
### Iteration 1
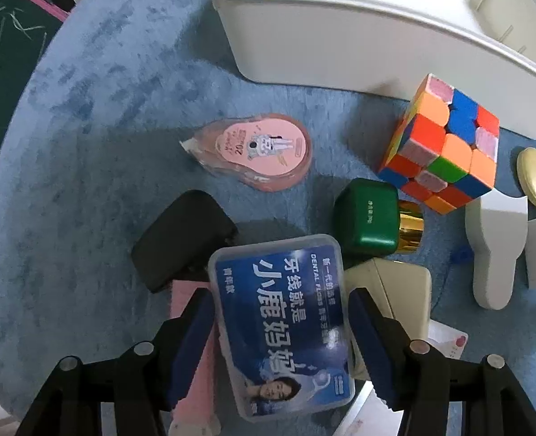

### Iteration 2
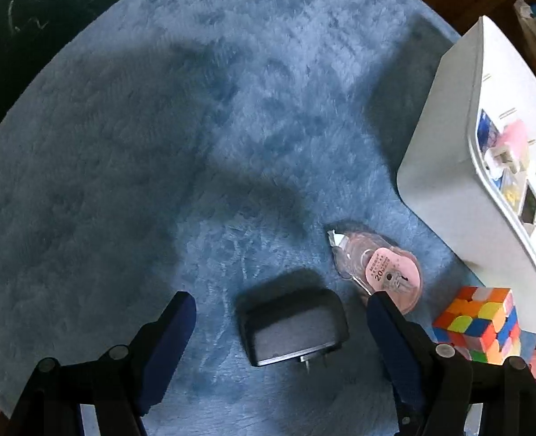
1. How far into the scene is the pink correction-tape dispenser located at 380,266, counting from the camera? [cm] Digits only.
15.5
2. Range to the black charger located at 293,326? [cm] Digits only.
13.2
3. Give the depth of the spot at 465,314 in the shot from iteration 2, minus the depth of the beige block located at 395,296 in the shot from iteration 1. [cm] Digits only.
5.1
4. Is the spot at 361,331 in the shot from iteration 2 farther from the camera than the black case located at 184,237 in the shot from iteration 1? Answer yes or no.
yes
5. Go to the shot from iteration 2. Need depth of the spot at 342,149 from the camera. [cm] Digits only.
17.8
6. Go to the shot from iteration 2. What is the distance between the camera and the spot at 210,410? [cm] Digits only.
13.4
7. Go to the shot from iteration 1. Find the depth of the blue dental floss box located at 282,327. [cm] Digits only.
10.9
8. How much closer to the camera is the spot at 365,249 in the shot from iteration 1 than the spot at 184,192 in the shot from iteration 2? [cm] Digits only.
2.9
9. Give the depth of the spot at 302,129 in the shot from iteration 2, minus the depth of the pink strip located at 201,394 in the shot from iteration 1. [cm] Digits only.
5.5
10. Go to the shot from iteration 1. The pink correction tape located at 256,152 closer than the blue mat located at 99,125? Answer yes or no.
yes
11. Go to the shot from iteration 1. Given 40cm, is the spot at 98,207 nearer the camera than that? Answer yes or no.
yes
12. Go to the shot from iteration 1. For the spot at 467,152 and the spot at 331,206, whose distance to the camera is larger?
spot at 331,206
